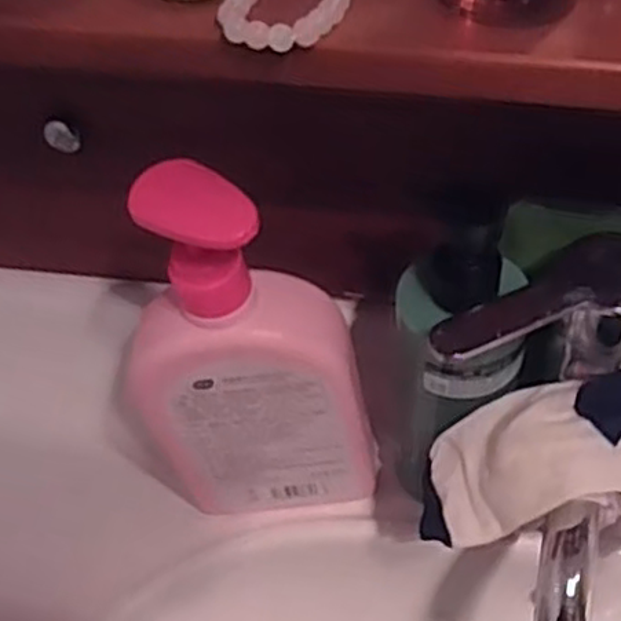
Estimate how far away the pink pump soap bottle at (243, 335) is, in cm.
41.3
